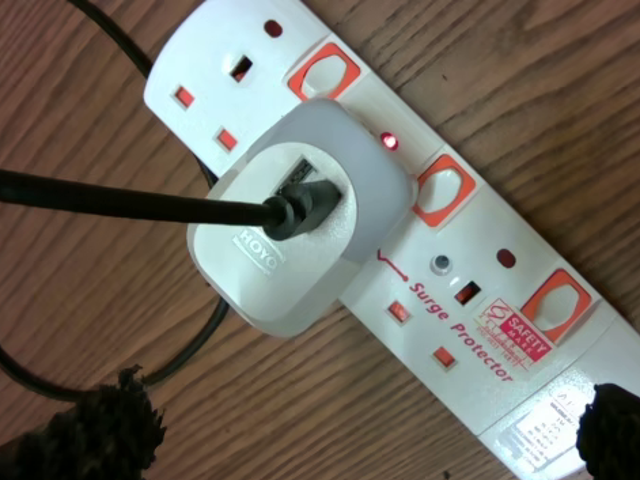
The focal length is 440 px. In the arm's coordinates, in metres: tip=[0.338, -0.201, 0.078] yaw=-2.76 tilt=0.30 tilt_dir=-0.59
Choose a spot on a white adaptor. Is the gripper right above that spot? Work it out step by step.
White adaptor: at (485, 313)
Spot straight below the gripper: (408, 313)
Error right in the image: about 0.025 m
Error up in the image: about 0.002 m
Image right, in the arm's axes = (cos(yaw), sin(yaw)) = (cos(-2.76), sin(-2.76)) = (-0.928, -0.372)
Image up, in the arm's axes = (-sin(yaw), cos(yaw)) = (0.372, -0.928)
Move = error right * image right + error up * image up = 0.025 * (-0.928, -0.372) + 0.002 * (0.372, -0.928) = (-0.022, -0.011) m
Target = tip + move = (0.338, -0.201) + (-0.022, -0.011) = (0.316, -0.212) m
Length of the move = sqrt((-0.022)^2 + (-0.011)^2) = 0.025 m
Lined up (within 0.02 m)? 0.025 >= 0.02, so no
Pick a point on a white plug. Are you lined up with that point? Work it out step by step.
White plug: at (280, 279)
Spot straight below the gripper: (408, 313)
Error right in the image: about -0.032 m
Error up in the image: about 0.019 m
Image right, in the arm's axes = (cos(yaw), sin(yaw)) = (cos(-2.76), sin(-2.76)) = (-0.928, -0.372)
Image up, in the arm's axes = (-sin(yaw), cos(yaw)) = (0.372, -0.928)
Move = error right * image right + error up * image up = -0.032 * (-0.928, -0.372) + 0.019 * (0.372, -0.928) = (0.037, -0.006) m
Target = tip + move = (0.338, -0.201) + (0.037, -0.006) = (0.375, -0.207) m
Length of the move = sqrt(0.037^2 + (-0.006)^2) = 0.037 m
Lined up (within 0.02 m)? 0.037 >= 0.02, so no
